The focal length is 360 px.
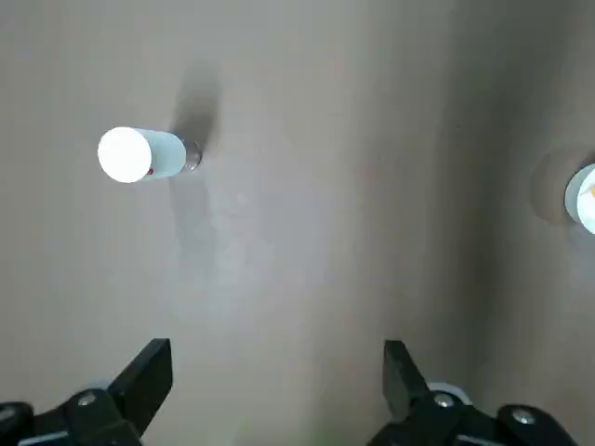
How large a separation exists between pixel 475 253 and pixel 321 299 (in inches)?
10.28

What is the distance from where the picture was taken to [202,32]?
524 mm

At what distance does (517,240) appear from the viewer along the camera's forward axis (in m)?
0.57

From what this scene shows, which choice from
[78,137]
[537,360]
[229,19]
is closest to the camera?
[229,19]

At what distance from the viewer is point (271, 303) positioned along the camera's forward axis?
60.5 centimetres

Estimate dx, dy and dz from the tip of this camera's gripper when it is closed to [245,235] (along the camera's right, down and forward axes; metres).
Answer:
(-0.077, -0.039, 0.427)

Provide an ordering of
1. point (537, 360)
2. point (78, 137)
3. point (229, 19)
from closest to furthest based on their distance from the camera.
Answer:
1. point (229, 19)
2. point (78, 137)
3. point (537, 360)

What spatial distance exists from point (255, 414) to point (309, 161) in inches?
18.08

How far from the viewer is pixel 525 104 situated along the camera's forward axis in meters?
0.53

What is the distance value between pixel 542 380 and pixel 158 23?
0.85m

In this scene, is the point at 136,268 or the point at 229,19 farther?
the point at 136,268

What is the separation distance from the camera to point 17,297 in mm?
614

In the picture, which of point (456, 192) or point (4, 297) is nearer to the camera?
point (456, 192)

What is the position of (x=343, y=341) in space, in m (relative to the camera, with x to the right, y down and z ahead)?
(0.076, 0.194, 0.615)

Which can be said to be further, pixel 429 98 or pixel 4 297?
pixel 4 297

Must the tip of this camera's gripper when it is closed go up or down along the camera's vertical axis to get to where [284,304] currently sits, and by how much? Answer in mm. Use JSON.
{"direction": "down", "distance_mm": 77}

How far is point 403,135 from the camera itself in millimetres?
546

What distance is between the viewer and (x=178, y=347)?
0.62 meters

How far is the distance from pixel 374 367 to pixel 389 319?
0.305 ft

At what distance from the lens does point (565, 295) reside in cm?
58.9

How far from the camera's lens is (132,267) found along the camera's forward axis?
1.963 feet

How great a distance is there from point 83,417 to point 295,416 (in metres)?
0.63

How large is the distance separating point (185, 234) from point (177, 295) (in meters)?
0.11

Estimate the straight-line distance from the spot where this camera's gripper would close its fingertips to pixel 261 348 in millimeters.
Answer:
495

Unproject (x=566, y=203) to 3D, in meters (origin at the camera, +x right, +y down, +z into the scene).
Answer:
(0.417, -0.038, 0.557)

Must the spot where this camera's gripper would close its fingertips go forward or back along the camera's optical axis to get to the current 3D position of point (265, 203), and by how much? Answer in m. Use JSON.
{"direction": "forward", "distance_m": 0.417}

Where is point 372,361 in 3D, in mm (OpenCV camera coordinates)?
(127, 231, 621)
